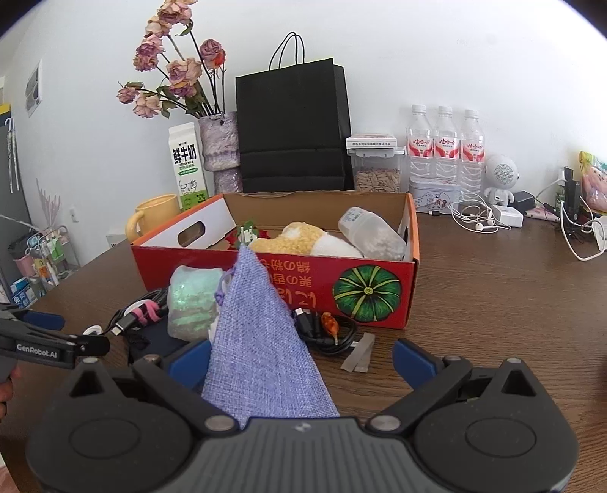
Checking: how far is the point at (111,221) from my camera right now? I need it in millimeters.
about 1136mm
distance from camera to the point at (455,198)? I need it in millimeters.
about 502mm
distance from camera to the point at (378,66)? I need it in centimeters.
about 51.9cm
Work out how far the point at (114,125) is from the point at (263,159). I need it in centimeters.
about 81.2cm
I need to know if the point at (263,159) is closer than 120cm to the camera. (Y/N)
Y
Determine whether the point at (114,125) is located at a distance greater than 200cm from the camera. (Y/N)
N
